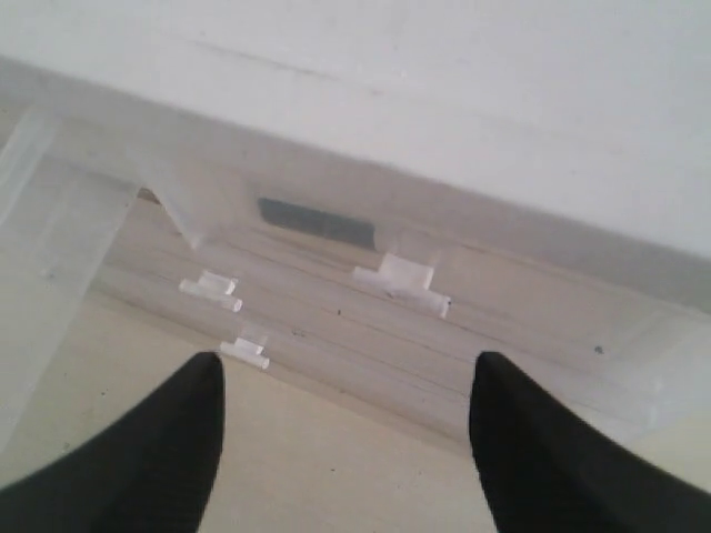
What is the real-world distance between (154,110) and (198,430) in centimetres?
7.2

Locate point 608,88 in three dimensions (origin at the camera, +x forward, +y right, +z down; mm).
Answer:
(110, 51, -31)

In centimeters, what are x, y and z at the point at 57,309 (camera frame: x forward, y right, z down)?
(36.3, -19.4, 4.4)

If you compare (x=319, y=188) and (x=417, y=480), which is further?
(x=417, y=480)

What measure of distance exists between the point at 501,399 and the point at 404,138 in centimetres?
5.3

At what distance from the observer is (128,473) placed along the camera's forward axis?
0.072 m

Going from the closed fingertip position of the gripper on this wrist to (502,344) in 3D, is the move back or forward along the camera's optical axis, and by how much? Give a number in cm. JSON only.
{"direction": "forward", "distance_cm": 6.1}

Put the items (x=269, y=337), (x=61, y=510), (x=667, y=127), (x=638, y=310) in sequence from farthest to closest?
(x=269, y=337)
(x=638, y=310)
(x=667, y=127)
(x=61, y=510)

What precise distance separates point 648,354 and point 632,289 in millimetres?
46

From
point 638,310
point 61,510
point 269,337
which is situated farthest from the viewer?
point 269,337

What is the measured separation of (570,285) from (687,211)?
0.143 feet

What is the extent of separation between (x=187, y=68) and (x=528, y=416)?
0.100 meters

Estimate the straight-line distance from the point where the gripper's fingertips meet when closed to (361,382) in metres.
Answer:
0.175

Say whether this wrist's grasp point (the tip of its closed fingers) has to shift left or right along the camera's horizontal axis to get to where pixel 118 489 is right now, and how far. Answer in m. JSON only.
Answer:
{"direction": "left", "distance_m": 0.028}

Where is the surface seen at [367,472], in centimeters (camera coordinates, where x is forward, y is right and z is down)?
(29.8, 0.8, 12.5)

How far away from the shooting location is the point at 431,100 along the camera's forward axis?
0.370 ft

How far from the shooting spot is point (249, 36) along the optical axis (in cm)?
12.7

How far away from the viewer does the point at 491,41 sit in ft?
0.391

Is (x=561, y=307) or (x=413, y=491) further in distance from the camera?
(x=413, y=491)

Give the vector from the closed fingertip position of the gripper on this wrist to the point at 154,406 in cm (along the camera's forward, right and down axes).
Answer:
(-2.9, -3.2, -0.5)

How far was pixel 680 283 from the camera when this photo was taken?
3.87 inches

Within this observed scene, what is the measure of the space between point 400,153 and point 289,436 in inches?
9.65

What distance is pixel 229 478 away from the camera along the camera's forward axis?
11.94 inches

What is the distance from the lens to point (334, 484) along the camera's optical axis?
0.973 feet

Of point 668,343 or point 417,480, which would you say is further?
point 417,480

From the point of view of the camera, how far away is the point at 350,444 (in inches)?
12.05

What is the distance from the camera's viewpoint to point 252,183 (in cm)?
16.1
